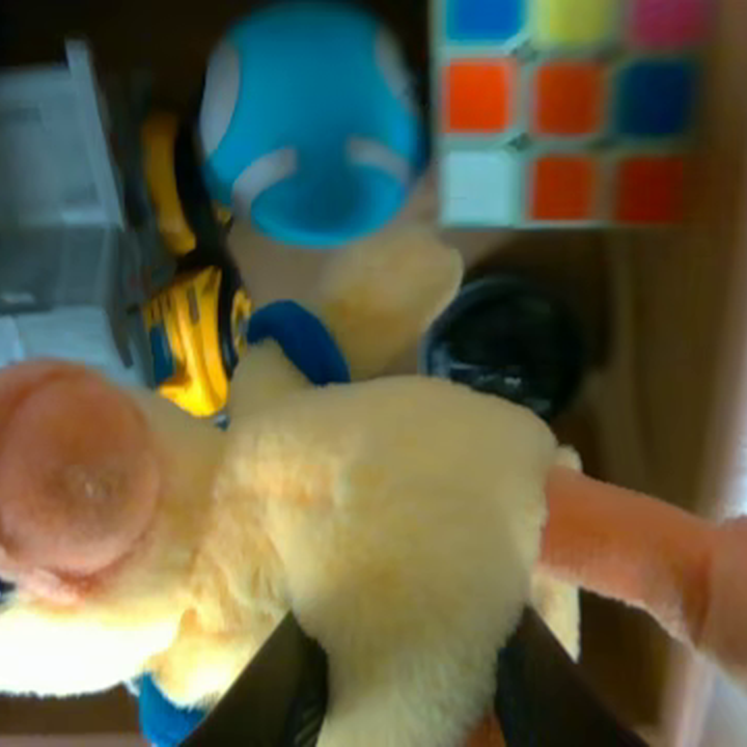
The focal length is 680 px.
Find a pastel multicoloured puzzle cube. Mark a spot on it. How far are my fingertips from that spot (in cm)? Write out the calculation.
Where the fingertips would meet: at (412, 613), depth: about 9.5 cm
Pastel multicoloured puzzle cube: at (567, 73), depth: about 14.5 cm
Ahead = object depth - fingertip depth = 14.5 - 9.5 = 5.0 cm
Right of the fingertips: about 3.3 cm
Down from the fingertips: about -9.9 cm
Straight-line distance = sqrt(ahead^2 + right^2 + down^2) = sqrt(5.0^2 + 3.3^2 + (-9.9)^2) = 11.6 cm
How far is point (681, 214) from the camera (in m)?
0.156
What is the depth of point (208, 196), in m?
0.186
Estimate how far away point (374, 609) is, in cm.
7.9
